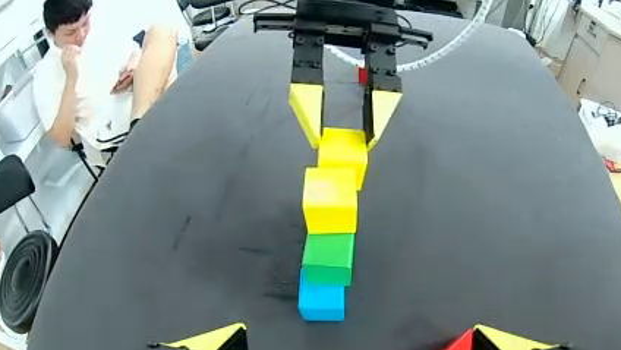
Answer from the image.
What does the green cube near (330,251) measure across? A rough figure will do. 3 cm
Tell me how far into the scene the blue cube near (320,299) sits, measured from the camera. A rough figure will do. 20 cm
